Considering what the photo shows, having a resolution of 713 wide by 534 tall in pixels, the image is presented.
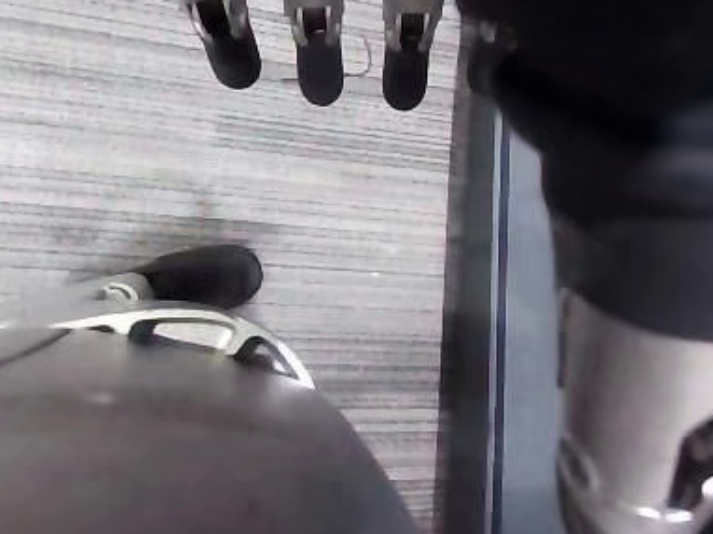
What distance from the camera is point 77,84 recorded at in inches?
22.50

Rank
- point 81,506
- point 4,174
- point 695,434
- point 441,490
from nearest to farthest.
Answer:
point 695,434 < point 81,506 < point 4,174 < point 441,490

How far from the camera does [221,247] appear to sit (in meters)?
0.59

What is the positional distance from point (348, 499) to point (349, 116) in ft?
1.79

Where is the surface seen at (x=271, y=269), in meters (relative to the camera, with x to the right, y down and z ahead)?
(-0.088, 0.002, 0.605)

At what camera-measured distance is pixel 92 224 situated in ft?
1.88

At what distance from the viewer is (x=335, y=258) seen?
2.029 feet

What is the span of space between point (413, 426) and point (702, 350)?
1.904 ft

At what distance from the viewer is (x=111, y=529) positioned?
9.8cm

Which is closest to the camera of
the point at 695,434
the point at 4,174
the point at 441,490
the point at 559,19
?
the point at 559,19

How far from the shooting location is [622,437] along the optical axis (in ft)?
0.28

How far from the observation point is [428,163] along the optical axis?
2.113ft

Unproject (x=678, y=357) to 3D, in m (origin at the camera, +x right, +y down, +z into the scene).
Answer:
(0.042, 0.012, 0.073)

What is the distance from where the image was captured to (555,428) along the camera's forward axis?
1.672 feet

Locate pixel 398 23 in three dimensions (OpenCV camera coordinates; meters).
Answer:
(0.012, -0.067, 0.152)

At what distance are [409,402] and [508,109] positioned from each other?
1.904 feet

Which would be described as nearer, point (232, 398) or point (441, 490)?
point (232, 398)

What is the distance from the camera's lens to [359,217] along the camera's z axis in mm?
625

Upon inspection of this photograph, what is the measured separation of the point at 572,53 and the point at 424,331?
58.5 centimetres

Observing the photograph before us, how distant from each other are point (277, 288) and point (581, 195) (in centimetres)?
54.8

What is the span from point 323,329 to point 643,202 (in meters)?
0.56

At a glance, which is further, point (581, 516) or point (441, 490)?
point (441, 490)

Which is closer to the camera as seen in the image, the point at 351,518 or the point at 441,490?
the point at 351,518
